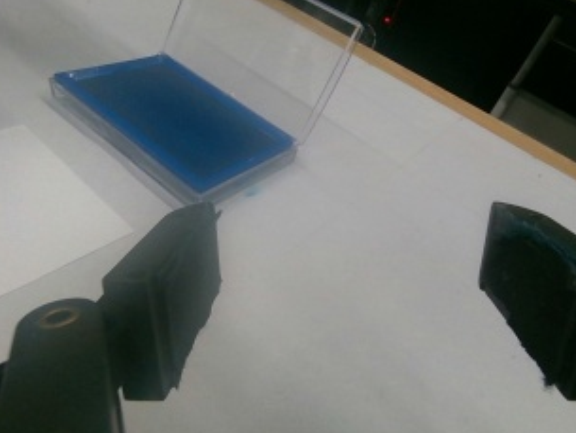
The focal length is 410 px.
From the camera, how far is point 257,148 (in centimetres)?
25.6

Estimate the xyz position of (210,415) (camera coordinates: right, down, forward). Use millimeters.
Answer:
(-28, 73, 153)

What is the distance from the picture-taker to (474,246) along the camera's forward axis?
0.849 feet

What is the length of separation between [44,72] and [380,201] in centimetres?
24.3

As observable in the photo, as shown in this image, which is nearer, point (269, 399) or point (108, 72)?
point (269, 399)

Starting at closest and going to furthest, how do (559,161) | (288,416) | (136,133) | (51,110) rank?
(288,416)
(136,133)
(51,110)
(559,161)

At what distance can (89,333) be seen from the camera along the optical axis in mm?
64

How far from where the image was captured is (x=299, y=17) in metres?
0.266

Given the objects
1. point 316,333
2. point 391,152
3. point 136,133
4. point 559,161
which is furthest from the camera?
point 559,161

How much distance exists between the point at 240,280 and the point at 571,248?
0.489 ft

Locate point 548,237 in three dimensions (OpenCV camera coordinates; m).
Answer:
(0.052, 0.004, 0.077)

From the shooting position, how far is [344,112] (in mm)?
350

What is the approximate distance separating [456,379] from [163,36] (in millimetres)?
356

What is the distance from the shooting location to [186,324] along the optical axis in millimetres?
82

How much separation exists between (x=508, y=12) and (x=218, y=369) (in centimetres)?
168.0

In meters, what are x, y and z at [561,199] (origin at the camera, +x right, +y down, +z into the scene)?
(0.232, -0.014, 0.330)

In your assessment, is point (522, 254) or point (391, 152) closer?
point (522, 254)

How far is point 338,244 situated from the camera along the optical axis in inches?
9.14

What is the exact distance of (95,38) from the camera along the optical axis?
0.340 metres

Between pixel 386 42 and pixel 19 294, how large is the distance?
6.077 ft

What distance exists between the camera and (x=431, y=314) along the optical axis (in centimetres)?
21.0

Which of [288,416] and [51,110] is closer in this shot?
[288,416]
